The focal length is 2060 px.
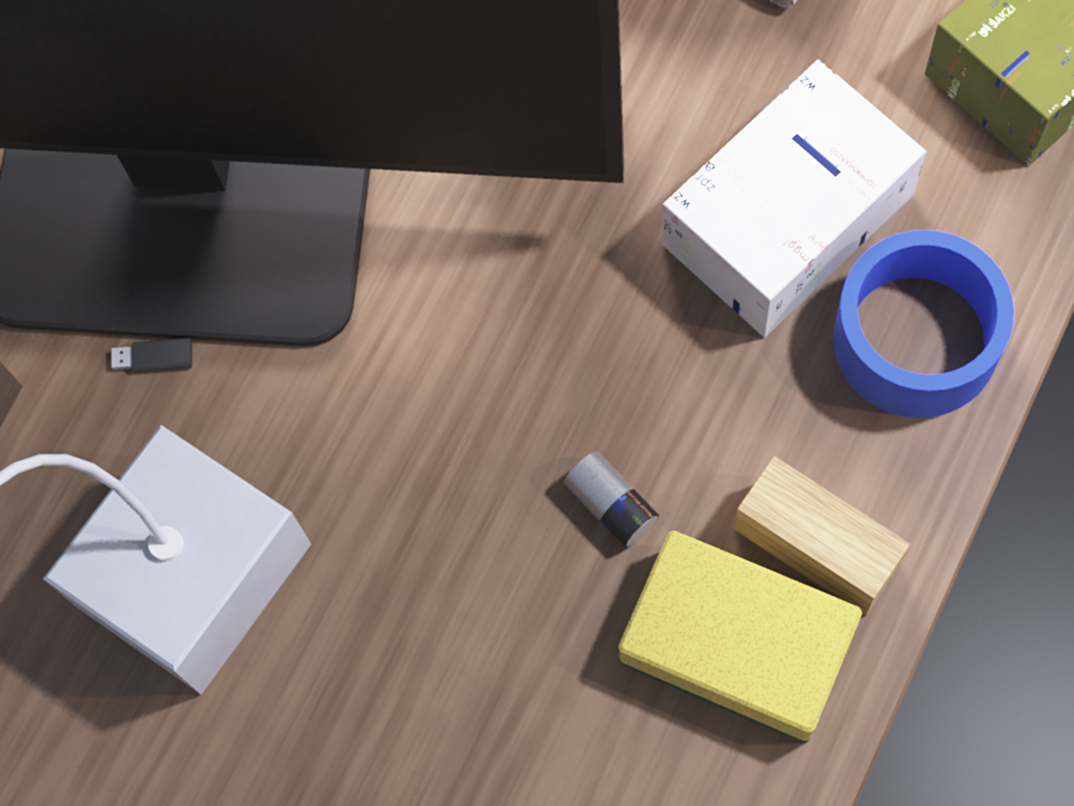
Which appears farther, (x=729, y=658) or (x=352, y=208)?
(x=352, y=208)

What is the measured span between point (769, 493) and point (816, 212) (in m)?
0.16

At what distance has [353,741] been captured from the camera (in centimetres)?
111.1

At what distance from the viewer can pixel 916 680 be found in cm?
201.3

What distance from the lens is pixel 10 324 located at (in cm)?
119.3

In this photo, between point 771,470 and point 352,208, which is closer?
point 771,470

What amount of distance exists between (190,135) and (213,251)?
9.9 cm

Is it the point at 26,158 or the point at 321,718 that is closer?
the point at 321,718

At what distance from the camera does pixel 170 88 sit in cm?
106.2

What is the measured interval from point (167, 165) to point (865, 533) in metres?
0.45

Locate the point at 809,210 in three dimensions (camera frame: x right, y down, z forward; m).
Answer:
(0.150, -0.106, 1.131)

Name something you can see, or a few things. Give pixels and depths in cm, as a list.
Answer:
- plug (154, 355): 118.0 cm
- sponge (738, 636): 108.0 cm

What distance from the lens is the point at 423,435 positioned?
1164 millimetres

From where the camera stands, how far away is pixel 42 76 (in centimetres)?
106.2

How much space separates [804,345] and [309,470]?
0.29 m

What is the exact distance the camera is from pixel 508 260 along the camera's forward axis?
119.5 cm

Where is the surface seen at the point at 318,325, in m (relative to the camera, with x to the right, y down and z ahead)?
(-0.125, -0.044, 1.178)

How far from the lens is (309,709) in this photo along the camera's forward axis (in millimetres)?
1118
